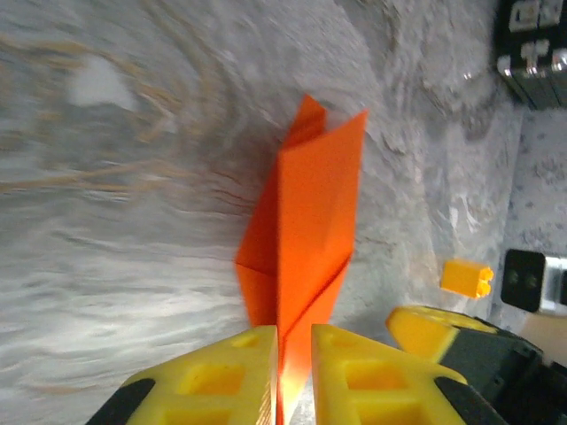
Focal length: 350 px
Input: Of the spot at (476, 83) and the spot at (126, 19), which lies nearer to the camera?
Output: The spot at (126, 19) is nearer.
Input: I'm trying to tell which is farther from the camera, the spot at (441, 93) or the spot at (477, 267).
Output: The more distant is the spot at (477, 267).
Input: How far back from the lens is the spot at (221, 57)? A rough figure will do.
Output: I'd estimate 15 centimeters.
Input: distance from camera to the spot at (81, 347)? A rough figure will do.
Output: 13 centimeters.
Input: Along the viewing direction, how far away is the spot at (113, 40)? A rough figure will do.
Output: Its depth is about 12 centimeters.
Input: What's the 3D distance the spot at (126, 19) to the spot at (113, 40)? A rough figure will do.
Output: Somewhere around 1 centimeter.
